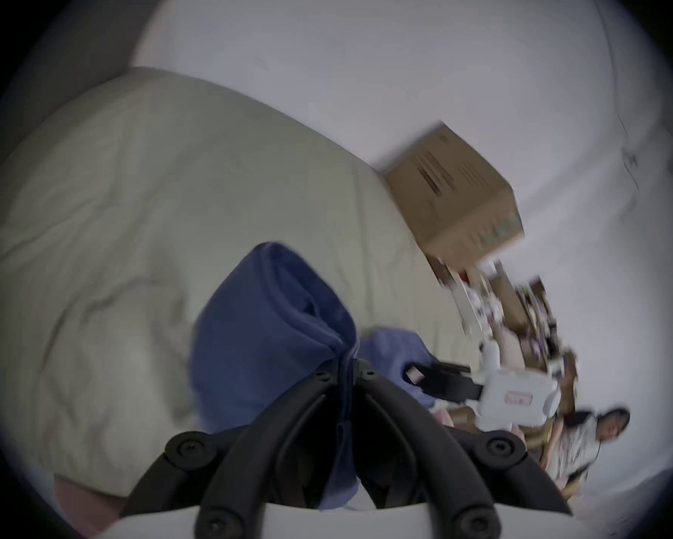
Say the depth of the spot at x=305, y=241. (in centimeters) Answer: Around 44.8cm
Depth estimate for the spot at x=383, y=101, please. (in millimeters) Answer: Around 827mm
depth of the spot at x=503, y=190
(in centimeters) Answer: Around 65.0cm
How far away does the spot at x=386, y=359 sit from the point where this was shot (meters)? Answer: Around 0.364m
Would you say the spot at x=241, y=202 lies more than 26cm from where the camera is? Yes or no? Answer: Yes
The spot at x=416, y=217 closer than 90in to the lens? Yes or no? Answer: Yes
